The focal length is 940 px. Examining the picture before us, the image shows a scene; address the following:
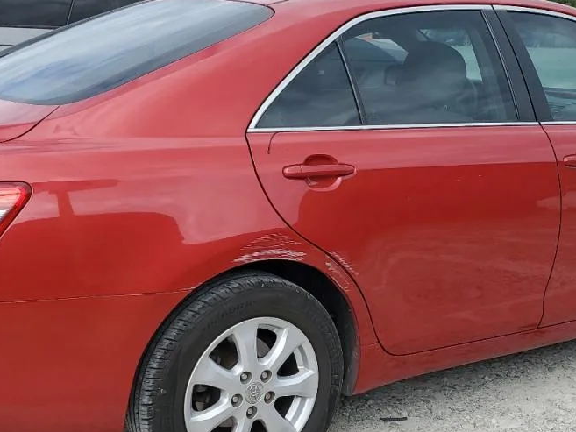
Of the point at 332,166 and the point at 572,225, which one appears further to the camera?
the point at 572,225

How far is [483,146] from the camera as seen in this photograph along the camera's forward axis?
11.1ft

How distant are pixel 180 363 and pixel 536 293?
153cm

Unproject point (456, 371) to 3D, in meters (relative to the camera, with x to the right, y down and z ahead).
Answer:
(0.74, 0.68, 4.09)

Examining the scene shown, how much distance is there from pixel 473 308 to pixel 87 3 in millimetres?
4524

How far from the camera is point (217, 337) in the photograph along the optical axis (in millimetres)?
2791

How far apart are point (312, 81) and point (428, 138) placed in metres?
0.48

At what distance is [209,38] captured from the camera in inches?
122

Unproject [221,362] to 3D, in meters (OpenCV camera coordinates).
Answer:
(-0.21, 0.45, 2.91)

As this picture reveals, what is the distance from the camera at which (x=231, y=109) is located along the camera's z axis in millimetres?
2899

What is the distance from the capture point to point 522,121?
3561 mm

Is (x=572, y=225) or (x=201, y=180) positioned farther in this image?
(x=572, y=225)

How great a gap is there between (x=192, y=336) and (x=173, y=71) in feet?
2.68

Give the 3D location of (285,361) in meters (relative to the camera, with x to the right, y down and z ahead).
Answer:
(-0.01, 0.47, 3.01)

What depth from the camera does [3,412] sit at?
2582 mm

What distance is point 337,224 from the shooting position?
299cm

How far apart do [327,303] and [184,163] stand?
2.50ft

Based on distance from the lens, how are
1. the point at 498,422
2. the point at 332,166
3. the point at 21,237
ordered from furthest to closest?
the point at 498,422 → the point at 332,166 → the point at 21,237

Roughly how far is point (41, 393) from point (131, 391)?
269 mm

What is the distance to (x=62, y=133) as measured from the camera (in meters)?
2.67

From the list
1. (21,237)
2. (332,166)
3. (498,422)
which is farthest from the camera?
(498,422)

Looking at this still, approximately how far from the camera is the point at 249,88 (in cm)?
295

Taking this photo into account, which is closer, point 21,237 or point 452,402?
point 21,237
